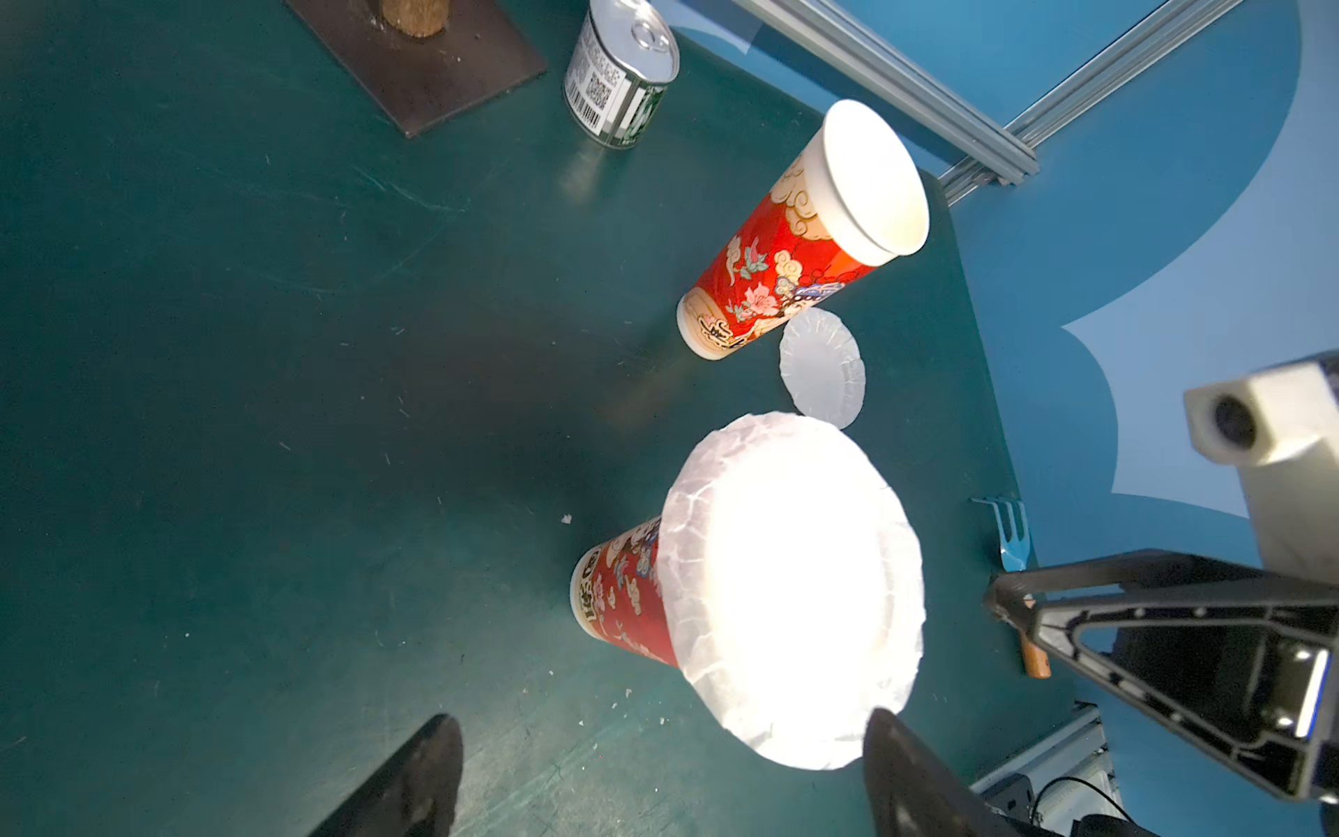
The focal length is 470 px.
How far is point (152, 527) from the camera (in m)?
0.211
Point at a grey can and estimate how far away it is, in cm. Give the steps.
Position in the image: (625, 59)
Edge pixels: (573, 55), (667, 87)
Apparent size = √((667 - 573)² + (87 - 55)²) = 99 px
True size ≈ 7.3 cm
Depth = focal length · true size / apparent size = 470 · 7.3 / 99 = 34.7 cm
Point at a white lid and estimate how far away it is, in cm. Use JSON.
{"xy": [788, 565], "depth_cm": 15.7}
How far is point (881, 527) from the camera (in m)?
0.177
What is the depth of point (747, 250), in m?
0.305
